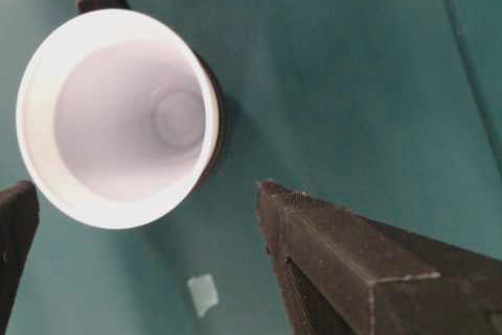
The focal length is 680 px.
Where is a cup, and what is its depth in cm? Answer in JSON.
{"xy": [116, 118], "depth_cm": 30.5}
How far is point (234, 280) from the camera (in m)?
0.334
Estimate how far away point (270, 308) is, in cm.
33.2
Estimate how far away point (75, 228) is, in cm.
34.5
